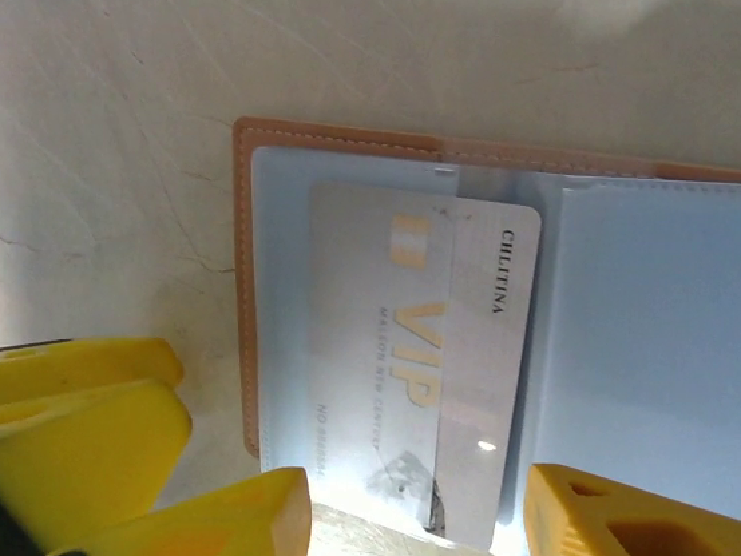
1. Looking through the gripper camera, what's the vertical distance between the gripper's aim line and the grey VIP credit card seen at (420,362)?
A correction of 0.5 cm up.
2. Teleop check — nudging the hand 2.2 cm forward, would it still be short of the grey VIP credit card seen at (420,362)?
Yes
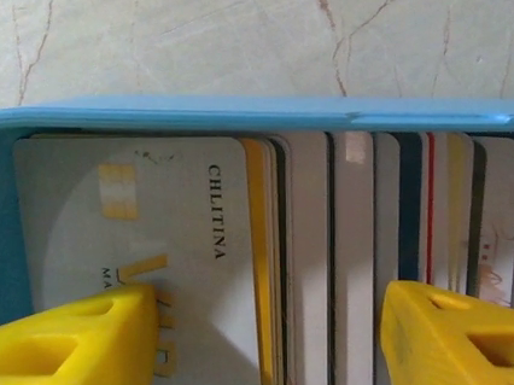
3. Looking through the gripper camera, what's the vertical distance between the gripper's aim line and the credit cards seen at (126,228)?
A correction of 1.7 cm up.
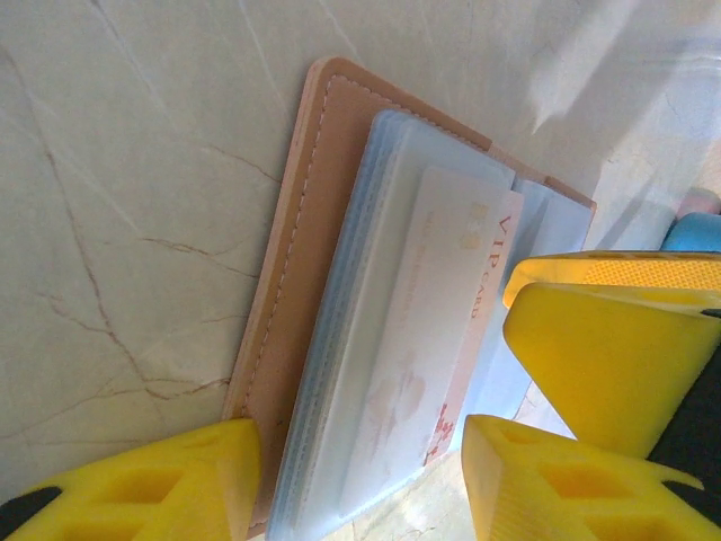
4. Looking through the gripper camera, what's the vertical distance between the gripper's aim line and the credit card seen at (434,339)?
A correction of 0.8 cm up.
